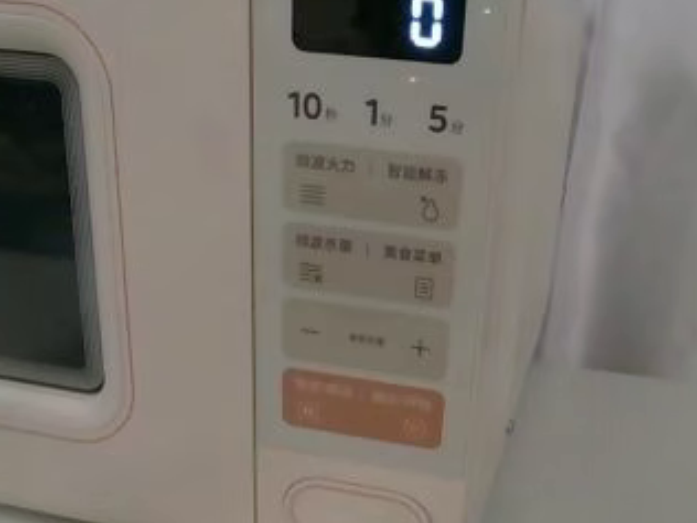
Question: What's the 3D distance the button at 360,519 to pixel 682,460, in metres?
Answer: Looks like 0.215 metres.

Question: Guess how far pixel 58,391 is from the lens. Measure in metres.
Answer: Around 0.348 metres.

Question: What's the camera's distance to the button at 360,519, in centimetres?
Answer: 31.8 centimetres or so.

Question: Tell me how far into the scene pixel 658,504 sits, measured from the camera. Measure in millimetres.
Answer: Estimated at 404 millimetres.

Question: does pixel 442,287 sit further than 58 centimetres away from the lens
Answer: No

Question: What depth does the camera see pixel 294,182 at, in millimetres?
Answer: Around 286 millimetres.

